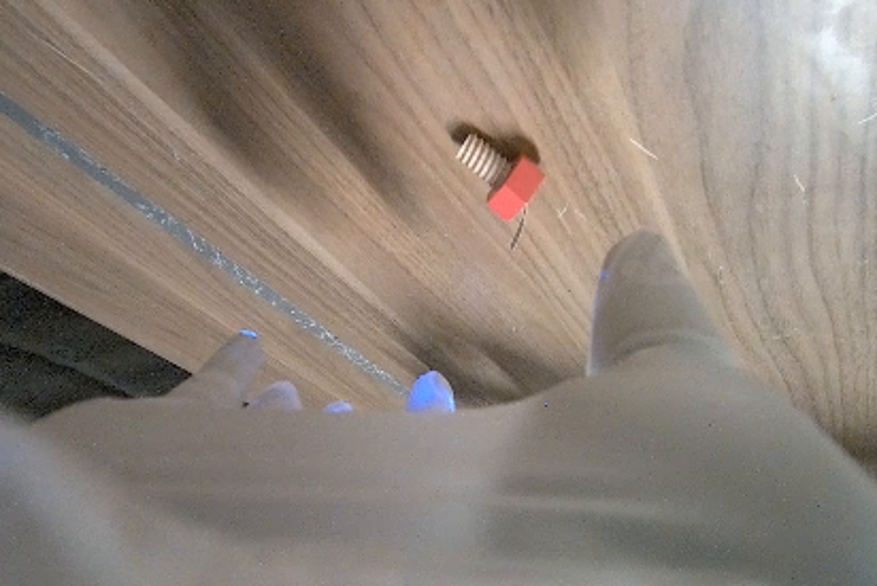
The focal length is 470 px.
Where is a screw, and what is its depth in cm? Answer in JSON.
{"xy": [516, 177], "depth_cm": 18.7}
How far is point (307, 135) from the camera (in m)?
0.22
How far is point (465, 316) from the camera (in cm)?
31.5
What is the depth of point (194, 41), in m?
0.19
